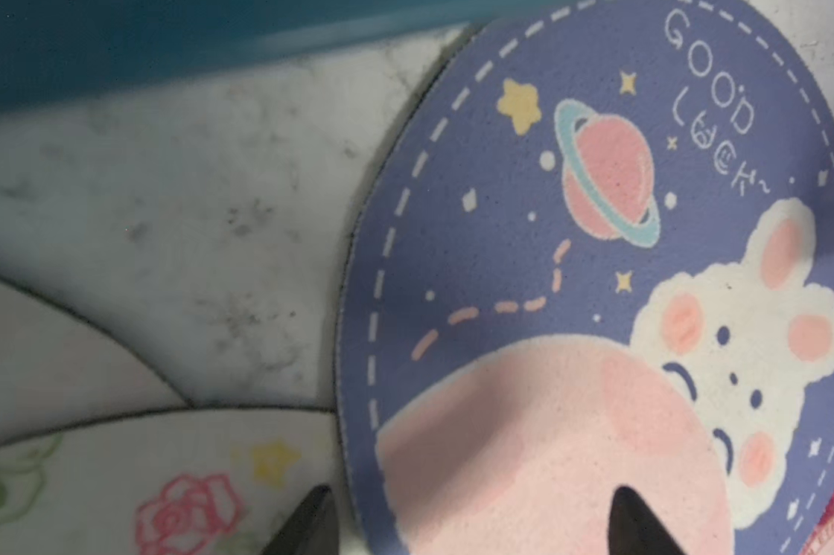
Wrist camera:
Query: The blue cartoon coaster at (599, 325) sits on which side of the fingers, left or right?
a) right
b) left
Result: a
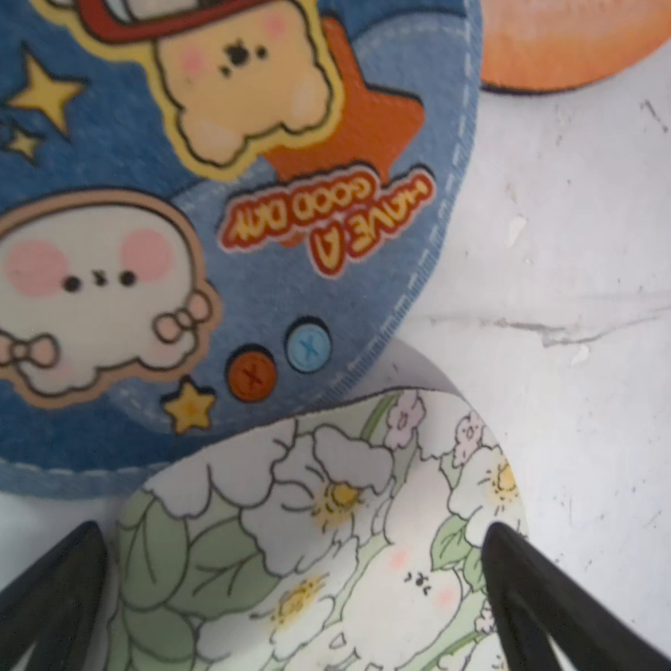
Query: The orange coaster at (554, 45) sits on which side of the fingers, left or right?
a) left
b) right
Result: b
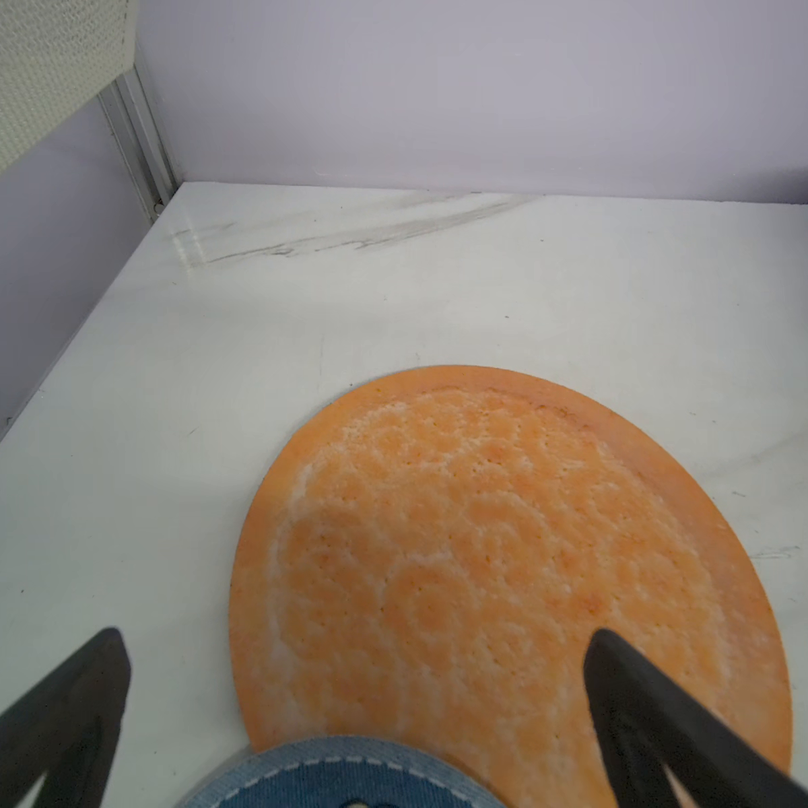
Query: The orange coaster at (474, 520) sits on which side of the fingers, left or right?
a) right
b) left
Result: a
